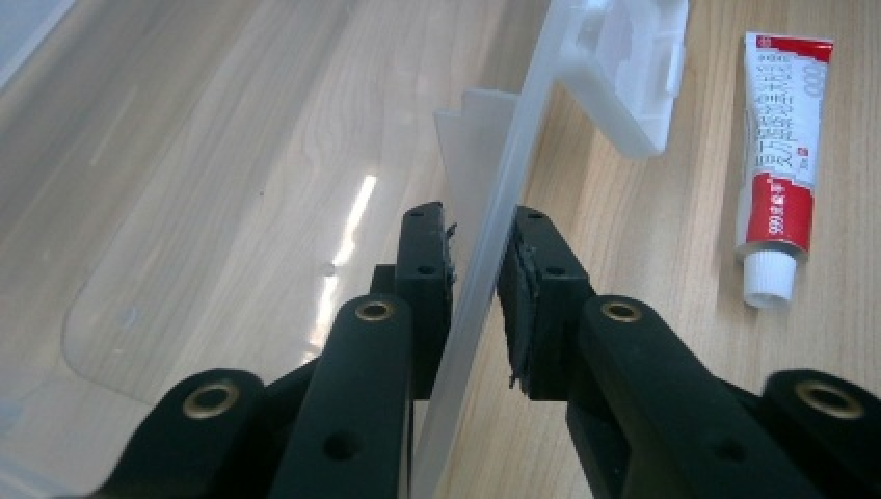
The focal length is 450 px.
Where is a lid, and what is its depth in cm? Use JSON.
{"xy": [769, 265], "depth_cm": 15.2}
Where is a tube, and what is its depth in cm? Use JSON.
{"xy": [784, 59], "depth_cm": 19.2}
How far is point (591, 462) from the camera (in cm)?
7.2
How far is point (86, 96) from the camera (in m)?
0.24
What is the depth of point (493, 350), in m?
0.17
